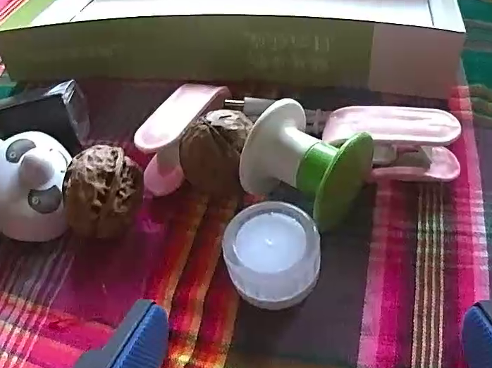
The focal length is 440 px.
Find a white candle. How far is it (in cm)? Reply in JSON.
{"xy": [270, 253], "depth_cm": 11.8}
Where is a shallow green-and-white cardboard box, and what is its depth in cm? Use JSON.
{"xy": [237, 49], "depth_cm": 17.7}
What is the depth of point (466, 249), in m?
0.136
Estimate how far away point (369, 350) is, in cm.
11.5
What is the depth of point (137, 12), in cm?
24.8
